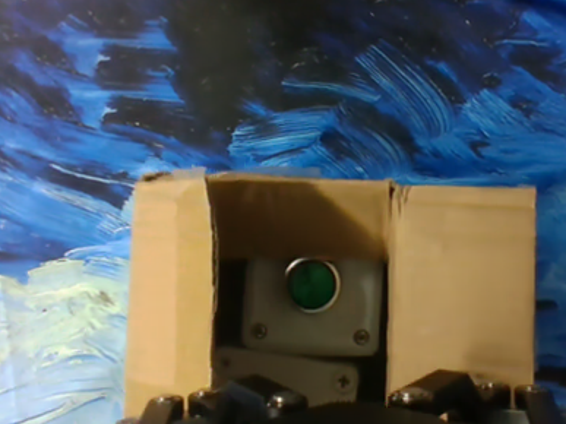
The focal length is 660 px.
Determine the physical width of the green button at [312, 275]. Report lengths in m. 0.024 m.
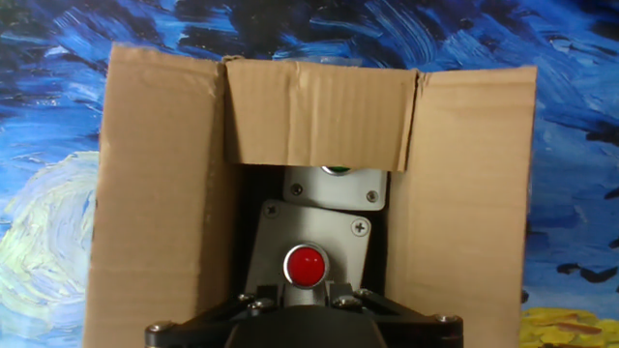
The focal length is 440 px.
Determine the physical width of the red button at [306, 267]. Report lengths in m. 0.024 m.
